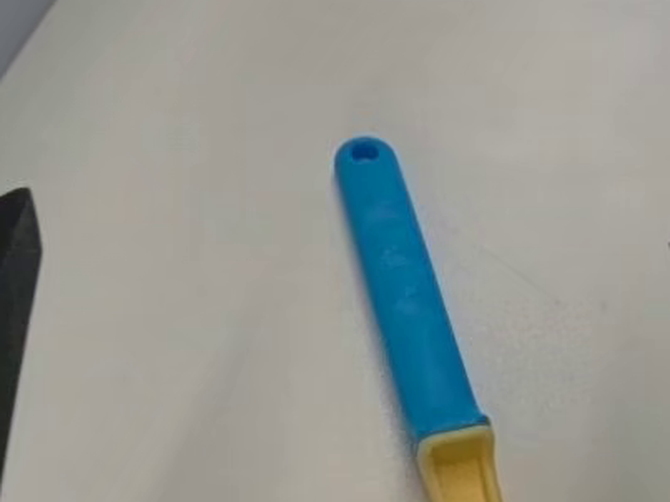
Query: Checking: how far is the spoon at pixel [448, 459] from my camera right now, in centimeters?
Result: 22.1 centimeters
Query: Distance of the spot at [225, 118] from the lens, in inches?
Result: 10.6 inches
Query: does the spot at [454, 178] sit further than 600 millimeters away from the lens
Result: no
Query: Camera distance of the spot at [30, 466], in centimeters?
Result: 22.6 centimeters
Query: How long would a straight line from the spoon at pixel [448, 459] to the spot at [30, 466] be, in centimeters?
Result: 8.9 centimeters
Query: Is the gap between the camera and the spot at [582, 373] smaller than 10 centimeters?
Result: no
